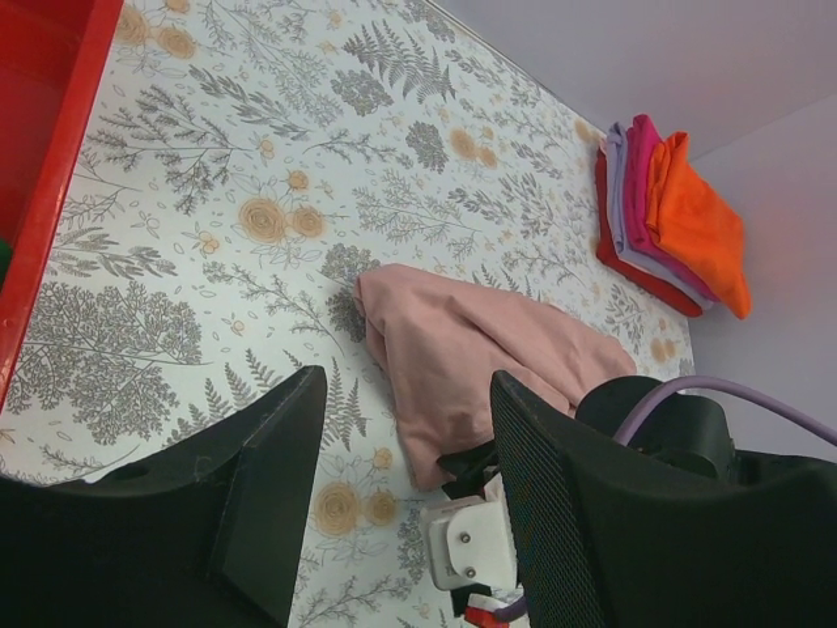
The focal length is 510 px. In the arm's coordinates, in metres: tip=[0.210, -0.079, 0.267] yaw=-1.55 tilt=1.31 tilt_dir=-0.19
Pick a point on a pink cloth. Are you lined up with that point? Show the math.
Pink cloth: pixel (440, 334)
Going straight down, the gripper lands at: (171, 450)
Offset right in the image ≈ 0.181 m
Offset up in the image ≈ 0.102 m
Image right, in the arm's axes = (cos(yaw), sin(yaw)) = (cos(-1.55), sin(-1.55)) = (0.021, -1.000)
Image up, in the arm's axes = (-sin(yaw), cos(yaw)) = (1.000, 0.021)
Move = offset right × image right + offset up × image up = 0.181 × (0.021, -1.000) + 0.102 × (1.000, 0.021) = (0.106, -0.179) m
New position = tip + move = (0.210, -0.079) + (0.106, -0.179) = (0.316, -0.258) m
Length of the move = √(0.106² + (-0.179)²) = 0.208 m
Lined up (within 0.02 m)? 0.208 ≥ 0.02, so no
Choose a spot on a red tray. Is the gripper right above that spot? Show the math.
Red tray: pixel (54, 39)
Going straight down, the gripper lands at: (171, 450)
Offset right in the image ≈ -0.121 m
Offset up in the image ≈ 0.268 m
Image right, in the arm's axes = (cos(yaw), sin(yaw)) = (cos(-1.55), sin(-1.55)) = (0.021, -1.000)
Image up, in the arm's axes = (-sin(yaw), cos(yaw)) = (1.000, 0.021)
Move = offset right × image right + offset up × image up = -0.121 × (0.021, -1.000) + 0.268 × (1.000, 0.021) = (0.265, 0.127) m
New position = tip + move = (0.210, -0.079) + (0.265, 0.127) = (0.475, 0.048) m
Length of the move = √(0.265² + 0.127²) = 0.294 m
Lined up (within 0.02 m)? 0.294 ≥ 0.02, so no
